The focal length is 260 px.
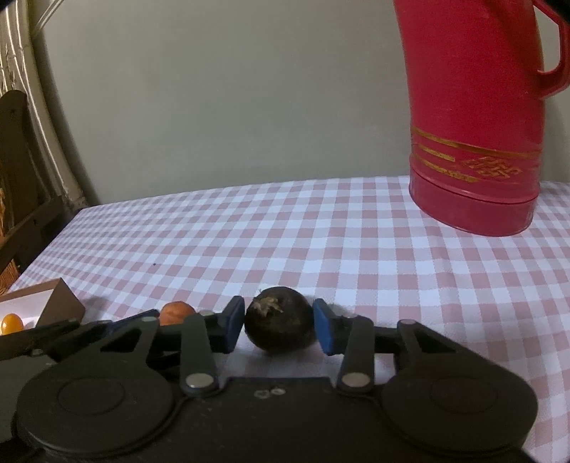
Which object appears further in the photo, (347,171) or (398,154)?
(347,171)

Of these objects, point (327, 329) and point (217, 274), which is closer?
point (327, 329)

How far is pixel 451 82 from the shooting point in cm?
14.0

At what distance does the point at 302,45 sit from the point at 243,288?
11.27 inches

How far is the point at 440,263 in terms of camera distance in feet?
0.571

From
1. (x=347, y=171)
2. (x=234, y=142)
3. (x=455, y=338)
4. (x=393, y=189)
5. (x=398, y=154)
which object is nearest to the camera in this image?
(x=455, y=338)

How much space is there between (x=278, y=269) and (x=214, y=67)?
0.958ft

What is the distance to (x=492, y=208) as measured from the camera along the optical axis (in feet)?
0.544

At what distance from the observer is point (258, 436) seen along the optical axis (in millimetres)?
40

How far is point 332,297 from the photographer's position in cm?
17.8

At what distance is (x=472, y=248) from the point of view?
17.5cm

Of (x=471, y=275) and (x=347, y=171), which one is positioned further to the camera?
(x=347, y=171)

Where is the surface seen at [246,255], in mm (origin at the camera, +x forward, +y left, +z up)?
(238, 29, -14)

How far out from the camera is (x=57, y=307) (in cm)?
17.9

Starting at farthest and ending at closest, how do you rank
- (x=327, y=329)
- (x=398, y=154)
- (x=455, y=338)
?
(x=398, y=154)
(x=455, y=338)
(x=327, y=329)

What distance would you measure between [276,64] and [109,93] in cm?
33.3

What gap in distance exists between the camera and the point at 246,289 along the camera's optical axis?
204 mm

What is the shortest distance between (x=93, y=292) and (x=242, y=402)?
0.279 meters

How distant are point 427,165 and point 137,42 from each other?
453mm

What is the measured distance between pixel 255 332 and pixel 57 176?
2.236 ft

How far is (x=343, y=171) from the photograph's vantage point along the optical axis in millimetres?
348

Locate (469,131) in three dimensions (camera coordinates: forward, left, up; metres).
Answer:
(0.151, -0.146, 0.084)

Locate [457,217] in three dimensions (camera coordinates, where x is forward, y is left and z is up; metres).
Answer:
(0.193, -0.156, 0.020)
